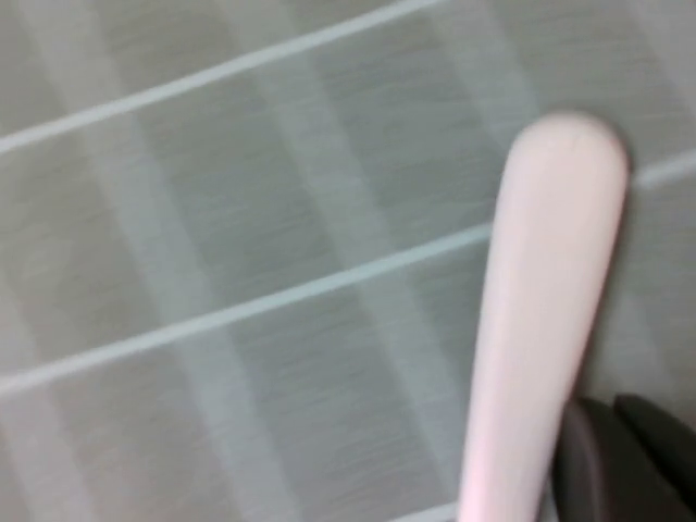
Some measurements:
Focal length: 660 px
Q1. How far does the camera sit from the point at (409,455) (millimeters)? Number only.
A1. 130

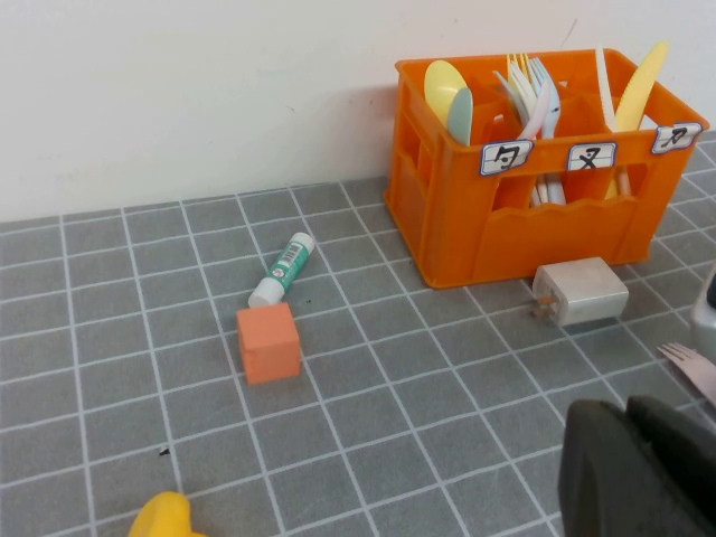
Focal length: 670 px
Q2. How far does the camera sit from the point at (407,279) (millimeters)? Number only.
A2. 557

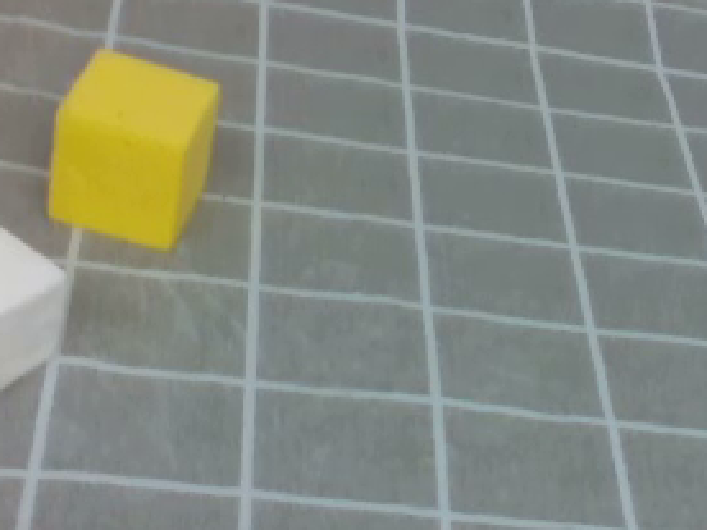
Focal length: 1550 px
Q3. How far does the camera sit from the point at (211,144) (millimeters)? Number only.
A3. 469

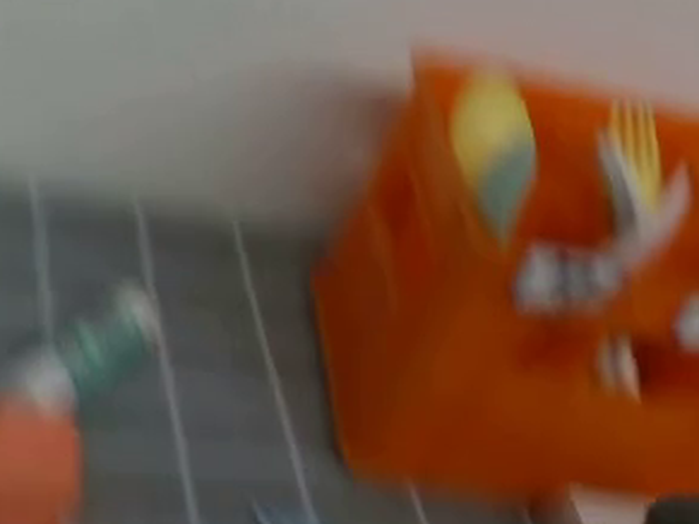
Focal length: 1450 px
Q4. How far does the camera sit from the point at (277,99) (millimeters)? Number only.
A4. 677

